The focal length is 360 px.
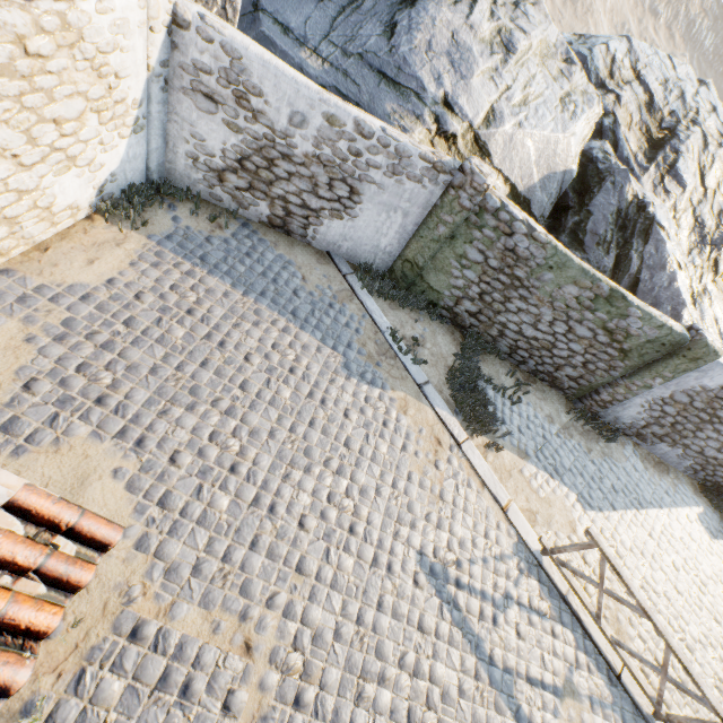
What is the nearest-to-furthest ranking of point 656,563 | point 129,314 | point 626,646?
1. point 129,314
2. point 626,646
3. point 656,563

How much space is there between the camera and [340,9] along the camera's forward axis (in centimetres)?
764

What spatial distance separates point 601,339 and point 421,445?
5.22m

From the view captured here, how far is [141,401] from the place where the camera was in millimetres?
5133

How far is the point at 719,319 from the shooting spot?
500 inches

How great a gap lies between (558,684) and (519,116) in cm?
1090

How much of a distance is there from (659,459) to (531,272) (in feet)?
24.4

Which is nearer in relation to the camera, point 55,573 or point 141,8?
point 55,573

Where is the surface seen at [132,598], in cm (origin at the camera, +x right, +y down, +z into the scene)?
(-255, 264, 403)

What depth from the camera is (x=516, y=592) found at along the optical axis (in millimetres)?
6215

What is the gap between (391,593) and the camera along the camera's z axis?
208 inches

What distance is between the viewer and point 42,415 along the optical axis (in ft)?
14.9

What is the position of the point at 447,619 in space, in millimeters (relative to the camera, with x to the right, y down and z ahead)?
(1304, 3894, 5453)

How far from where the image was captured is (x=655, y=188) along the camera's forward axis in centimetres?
1189

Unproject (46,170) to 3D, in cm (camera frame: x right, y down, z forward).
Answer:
(-447, -272, 513)

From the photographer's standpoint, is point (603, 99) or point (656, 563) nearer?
point (656, 563)

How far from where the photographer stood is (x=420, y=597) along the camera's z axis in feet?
17.9

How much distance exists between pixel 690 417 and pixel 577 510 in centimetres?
438

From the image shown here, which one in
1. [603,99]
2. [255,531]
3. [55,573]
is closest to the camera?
[55,573]

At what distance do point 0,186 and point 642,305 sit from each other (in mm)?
11218

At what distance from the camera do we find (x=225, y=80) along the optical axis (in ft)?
20.0

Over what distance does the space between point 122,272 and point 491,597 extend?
26.8 ft

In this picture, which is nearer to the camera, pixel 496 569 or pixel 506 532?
pixel 496 569
